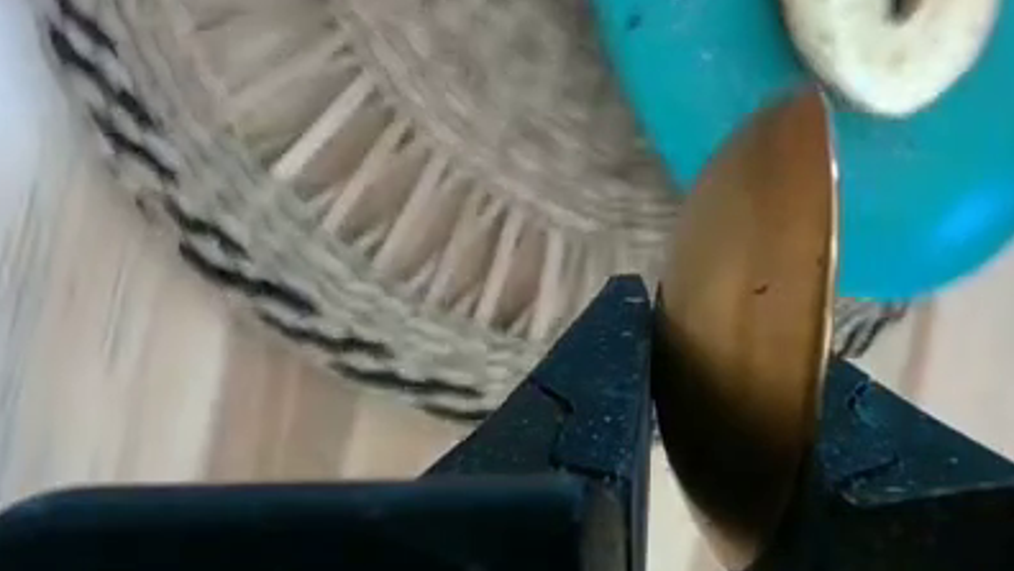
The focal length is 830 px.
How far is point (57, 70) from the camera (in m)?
0.179
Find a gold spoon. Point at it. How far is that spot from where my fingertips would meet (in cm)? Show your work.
Where the fingertips would meet: at (674, 316), depth ≈ 11.0 cm
Gold spoon: at (746, 295), depth ≈ 7.8 cm
Forward = object depth - fingertip depth = 7.8 - 11.0 = -3.2 cm
Right of the fingertips ≈ 0.4 cm
Down from the fingertips ≈ -0.7 cm
Distance = √(forward² + right² + down²) = √((-3.2)² + 0.4² + (-0.7)²) = 3.3 cm
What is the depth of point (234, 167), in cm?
19.7
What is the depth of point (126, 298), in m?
0.189
